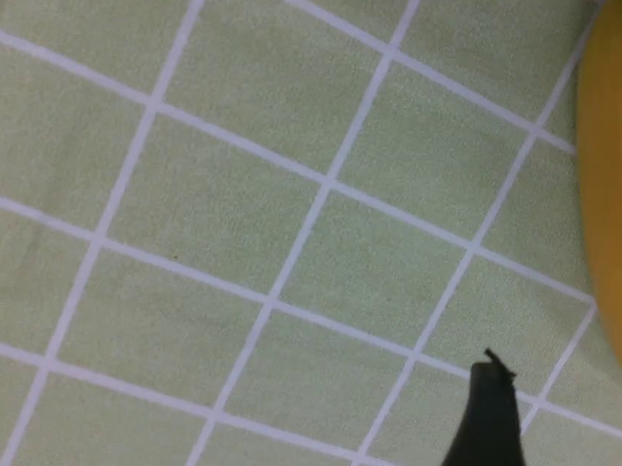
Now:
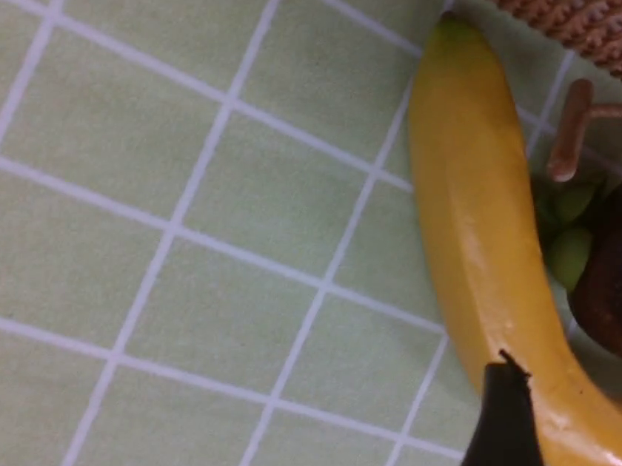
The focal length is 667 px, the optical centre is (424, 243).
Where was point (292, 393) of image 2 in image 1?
[434, 350]
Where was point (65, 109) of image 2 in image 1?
[230, 58]
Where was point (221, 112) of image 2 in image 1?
[381, 64]
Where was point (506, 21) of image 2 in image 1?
out of view
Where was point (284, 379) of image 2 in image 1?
[427, 335]
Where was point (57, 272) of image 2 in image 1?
[219, 220]
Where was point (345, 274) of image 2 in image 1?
[494, 237]
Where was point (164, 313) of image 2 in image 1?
[315, 265]
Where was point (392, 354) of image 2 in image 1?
[535, 320]
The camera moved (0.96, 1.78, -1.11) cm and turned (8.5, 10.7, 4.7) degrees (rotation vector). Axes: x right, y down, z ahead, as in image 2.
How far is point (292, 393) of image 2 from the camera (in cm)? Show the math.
In image 1: (434, 350)
Lens distortion: small
Without the rotation = (434, 350) rotated by (-8.5, -10.7, -4.7) degrees = (320, 461)
Shift in y = 461 - 393 = 68 px
Pixels from centre = 461 - 243 = 218 px
Depth = (focal length * move down - pixels from centre * move ahead) / shift = (667 * 1.78 - 218 * (-1.11)) / 68 = (1187.26 - (-241.98)) / 68 = 1429.24 / 68 = 21.0 cm
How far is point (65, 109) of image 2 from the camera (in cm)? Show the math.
In image 1: (230, 58)
Lens distortion: small
Without the rotation = (230, 58) rotated by (-8.5, -10.7, -4.7) degrees = (82, 174)
Shift in y = 174 - 109 = 65 px
Pixels from centre = 174 - 243 = -69 px
Depth = (focal length * move down - pixels from centre * move ahead) / shift = (667 * 1.78 - (-69) * (-1.11)) / 65 = (1187.26 - 76.59) / 65 = 1110.67 / 65 = 17.1 cm
